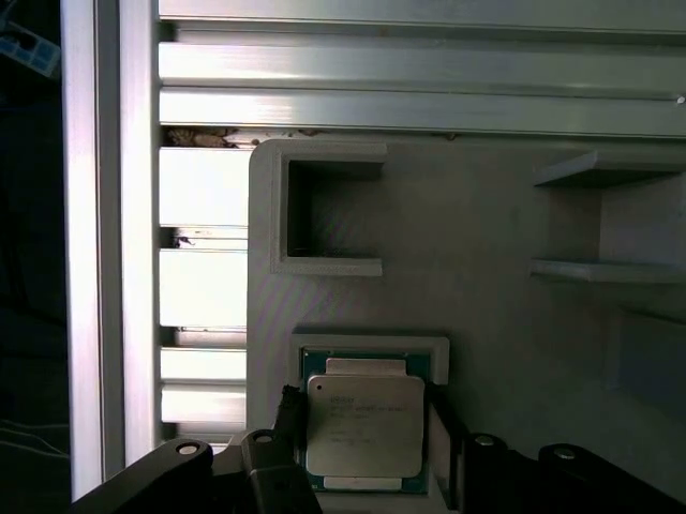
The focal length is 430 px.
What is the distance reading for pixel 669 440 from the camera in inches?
6.60

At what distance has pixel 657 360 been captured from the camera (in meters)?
0.143

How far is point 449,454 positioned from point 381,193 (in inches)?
3.64

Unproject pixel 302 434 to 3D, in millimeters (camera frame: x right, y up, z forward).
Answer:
(-13, -59, 148)

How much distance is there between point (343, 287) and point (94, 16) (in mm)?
141

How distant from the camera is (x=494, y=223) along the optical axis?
0.161 metres

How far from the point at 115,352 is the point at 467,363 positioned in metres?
0.141

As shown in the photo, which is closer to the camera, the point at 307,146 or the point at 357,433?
the point at 307,146

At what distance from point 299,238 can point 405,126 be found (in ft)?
0.207

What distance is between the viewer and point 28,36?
3.126 feet

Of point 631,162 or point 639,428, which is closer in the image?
point 631,162

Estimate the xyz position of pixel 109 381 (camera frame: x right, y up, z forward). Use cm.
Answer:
(-9.4, -4.8, 17.2)

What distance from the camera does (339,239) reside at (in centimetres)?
16.2

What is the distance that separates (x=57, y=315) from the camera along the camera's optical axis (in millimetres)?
1002

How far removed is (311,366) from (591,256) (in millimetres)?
114

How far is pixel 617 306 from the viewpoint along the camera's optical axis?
16.3cm

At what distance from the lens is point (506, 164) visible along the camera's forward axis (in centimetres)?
16.0

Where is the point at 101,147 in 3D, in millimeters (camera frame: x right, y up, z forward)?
(-94, 46, 165)

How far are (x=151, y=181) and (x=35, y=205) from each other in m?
1.037

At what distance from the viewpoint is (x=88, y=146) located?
164mm
